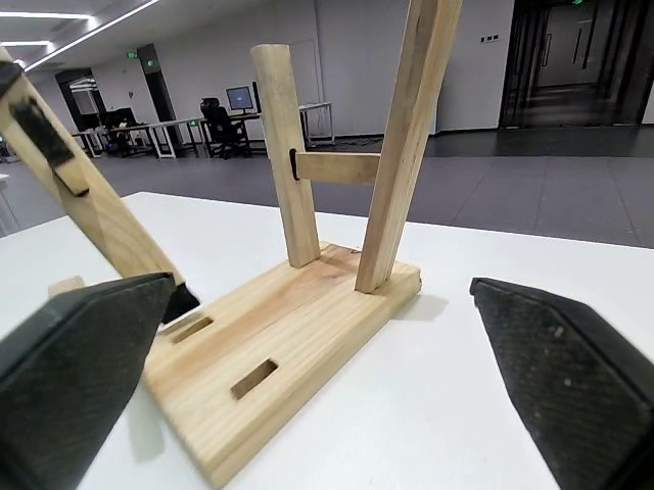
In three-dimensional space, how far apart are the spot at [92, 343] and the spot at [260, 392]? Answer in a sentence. Measured point to point, the spot at [92, 343] and the spot at [260, 392] are 14.7 cm apart.
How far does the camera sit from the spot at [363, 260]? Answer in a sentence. Measured from the camera, the spot at [363, 260] is 27.7 cm away.
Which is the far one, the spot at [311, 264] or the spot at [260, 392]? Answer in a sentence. Given the spot at [311, 264] and the spot at [260, 392], the farther one from the lens is the spot at [311, 264].
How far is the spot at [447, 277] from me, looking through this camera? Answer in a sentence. From the lens, the spot at [447, 277] is about 34.0 cm away.
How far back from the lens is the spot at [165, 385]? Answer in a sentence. The range from the camera to the spot at [165, 385] is 21.7 cm.
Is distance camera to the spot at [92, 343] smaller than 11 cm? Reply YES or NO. YES
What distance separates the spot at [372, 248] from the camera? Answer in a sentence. The estimated depth of the spot at [372, 248] from the camera is 26.6 cm.
